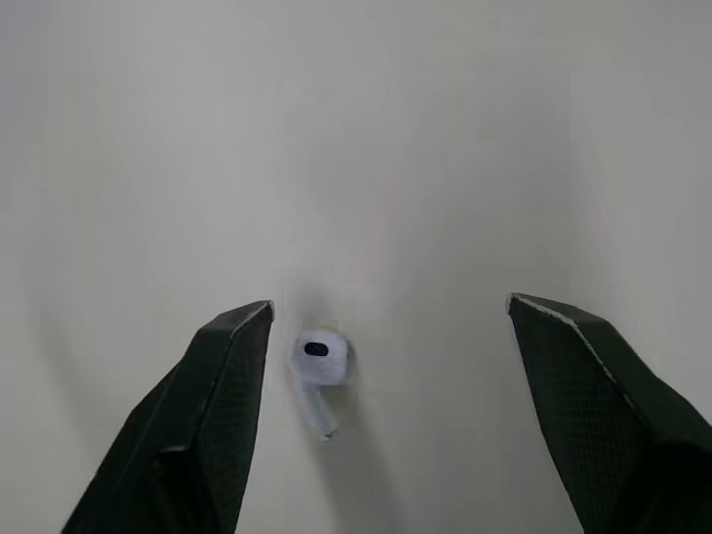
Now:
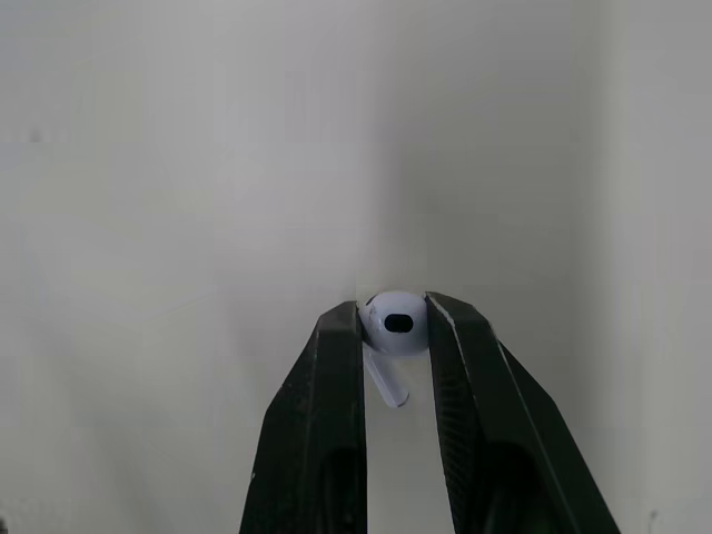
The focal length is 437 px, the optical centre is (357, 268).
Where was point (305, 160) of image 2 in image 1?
[264, 219]
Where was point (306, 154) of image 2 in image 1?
[264, 213]
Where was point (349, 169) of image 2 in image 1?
[302, 221]
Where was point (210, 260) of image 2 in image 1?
[191, 319]
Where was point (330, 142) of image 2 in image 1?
[283, 202]
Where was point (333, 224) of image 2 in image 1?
[294, 271]
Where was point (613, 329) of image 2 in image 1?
hidden
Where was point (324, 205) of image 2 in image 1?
[284, 255]
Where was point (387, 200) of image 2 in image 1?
[338, 244]
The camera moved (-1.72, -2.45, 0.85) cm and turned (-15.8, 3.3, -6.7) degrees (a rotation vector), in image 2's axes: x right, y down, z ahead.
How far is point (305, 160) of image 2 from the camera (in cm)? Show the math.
Match in image 1: (264, 219)
Lens distortion: small
With the camera's turn undone = (264, 219) rotated by (15.8, -3.3, 6.7) degrees = (243, 75)
Parallax in y = 75 - 160 = -85 px
Pixels from centre = 75 - 268 = -193 px
Depth = (focal length × move down - pixels from centre × move ahead) / parallax = (437 × (-2.45) - (-193) × 0.85) / (-85) = (-1070.65 - (-164.05)) / (-85) = -906.6 / (-85) = 10.7 cm
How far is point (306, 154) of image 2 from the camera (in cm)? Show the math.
Match in image 1: (264, 213)
Lens distortion: small
With the camera's turn undone = (264, 213) rotated by (15.8, -3.3, 6.7) degrees = (244, 68)
Parallax in y = 68 - 154 = -86 px
Pixels from centre = 68 - 268 = -200 px
Depth = (focal length × move down - pixels from centre × move ahead) / parallax = (437 × (-2.45) - (-200) × 0.85) / (-86) = (-1070.65 - (-170)) / (-86) = -900.65 / (-86) = 10.5 cm
